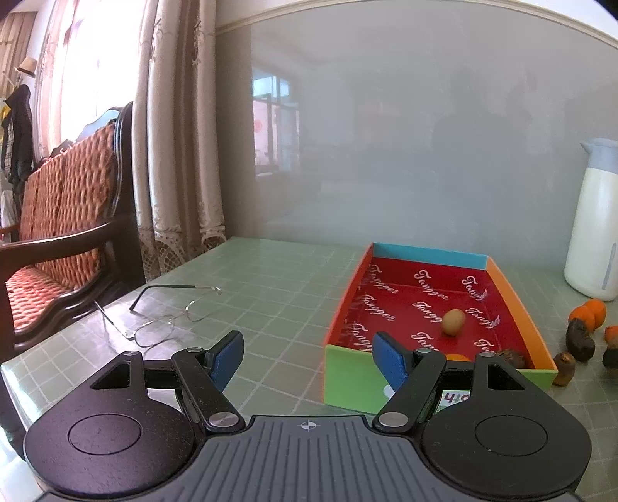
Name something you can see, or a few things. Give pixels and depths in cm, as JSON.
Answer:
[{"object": "curtains", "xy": [116, 97], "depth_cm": 82.6}, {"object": "glossy wall", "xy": [406, 116], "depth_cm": 45.5}, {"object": "green table", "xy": [270, 278], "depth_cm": 42.0}]

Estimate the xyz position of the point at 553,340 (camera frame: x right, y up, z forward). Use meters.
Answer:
(0.283, -0.084, 0.238)

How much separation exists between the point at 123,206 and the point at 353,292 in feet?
2.119

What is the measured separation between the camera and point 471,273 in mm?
346

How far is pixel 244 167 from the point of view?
2.022ft

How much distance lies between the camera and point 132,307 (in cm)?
32.1

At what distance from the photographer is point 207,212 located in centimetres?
60.9

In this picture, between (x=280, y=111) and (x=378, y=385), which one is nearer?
(x=378, y=385)

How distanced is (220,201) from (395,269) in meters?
0.428

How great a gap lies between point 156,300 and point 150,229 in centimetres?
30.1

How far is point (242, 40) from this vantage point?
20.07 inches

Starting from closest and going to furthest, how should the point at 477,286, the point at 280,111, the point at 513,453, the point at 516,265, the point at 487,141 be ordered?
the point at 513,453 < the point at 477,286 < the point at 487,141 < the point at 516,265 < the point at 280,111

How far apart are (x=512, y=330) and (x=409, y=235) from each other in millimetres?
329

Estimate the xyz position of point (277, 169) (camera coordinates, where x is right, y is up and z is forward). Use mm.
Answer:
(-66, 209, 589)

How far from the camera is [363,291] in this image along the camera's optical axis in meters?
0.351

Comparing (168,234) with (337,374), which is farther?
(168,234)

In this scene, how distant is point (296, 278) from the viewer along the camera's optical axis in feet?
1.372

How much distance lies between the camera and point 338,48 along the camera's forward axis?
1.476 ft
